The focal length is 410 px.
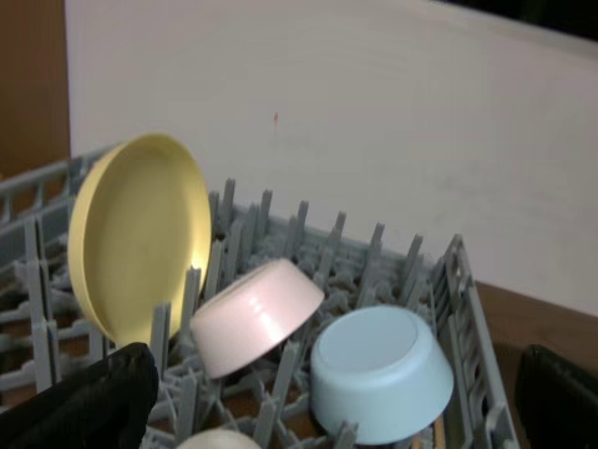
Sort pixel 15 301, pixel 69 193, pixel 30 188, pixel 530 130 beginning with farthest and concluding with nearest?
pixel 530 130
pixel 69 193
pixel 30 188
pixel 15 301

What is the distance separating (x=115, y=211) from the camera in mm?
342

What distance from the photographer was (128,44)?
0.645m

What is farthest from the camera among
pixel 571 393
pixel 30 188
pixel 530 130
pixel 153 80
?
pixel 153 80

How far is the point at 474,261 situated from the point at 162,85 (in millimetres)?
573

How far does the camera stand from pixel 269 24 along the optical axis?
584 millimetres

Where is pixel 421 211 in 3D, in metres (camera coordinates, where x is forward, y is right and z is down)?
(0.628, 0.195, -0.021)

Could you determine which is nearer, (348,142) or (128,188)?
(128,188)

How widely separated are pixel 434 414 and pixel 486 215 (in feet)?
1.322

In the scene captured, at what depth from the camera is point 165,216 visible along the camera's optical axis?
405 millimetres

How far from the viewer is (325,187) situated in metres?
0.651

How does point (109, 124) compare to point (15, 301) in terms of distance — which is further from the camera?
point (109, 124)

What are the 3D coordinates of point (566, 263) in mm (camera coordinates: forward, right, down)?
(603, 422, 62)

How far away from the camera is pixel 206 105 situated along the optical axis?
2.134 feet

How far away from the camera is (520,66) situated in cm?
52.4

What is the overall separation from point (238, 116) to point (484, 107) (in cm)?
36.7

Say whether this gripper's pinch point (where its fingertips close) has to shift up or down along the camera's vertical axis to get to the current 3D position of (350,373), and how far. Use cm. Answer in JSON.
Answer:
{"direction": "down", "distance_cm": 7.4}

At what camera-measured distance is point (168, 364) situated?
37.0 cm

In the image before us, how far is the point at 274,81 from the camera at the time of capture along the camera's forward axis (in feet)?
2.007

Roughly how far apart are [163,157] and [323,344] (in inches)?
8.78

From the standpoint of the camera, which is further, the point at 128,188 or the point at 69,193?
the point at 69,193

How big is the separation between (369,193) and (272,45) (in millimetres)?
264

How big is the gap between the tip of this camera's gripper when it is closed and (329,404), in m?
0.227

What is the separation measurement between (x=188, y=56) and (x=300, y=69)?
0.176 meters

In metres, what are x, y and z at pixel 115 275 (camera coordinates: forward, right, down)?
(0.344, -0.150, 0.042)

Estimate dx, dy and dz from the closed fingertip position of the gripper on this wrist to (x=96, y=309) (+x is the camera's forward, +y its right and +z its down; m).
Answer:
(0.205, -0.151, 0.027)

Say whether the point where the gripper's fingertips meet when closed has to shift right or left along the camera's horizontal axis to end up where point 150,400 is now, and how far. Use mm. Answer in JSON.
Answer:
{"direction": "left", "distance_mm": 41}
